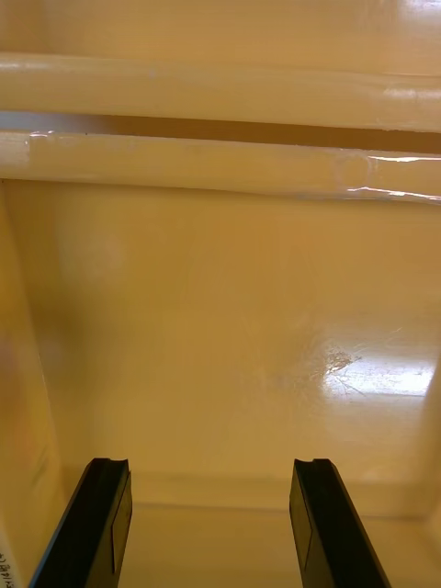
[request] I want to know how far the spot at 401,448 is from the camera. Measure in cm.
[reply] about 26.3 centimeters
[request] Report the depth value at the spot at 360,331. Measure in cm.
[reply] about 21.9 centimeters
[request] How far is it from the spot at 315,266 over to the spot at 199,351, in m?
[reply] about 0.087 meters
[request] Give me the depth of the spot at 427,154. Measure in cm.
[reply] about 11.3 centimeters
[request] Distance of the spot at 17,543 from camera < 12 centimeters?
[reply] no
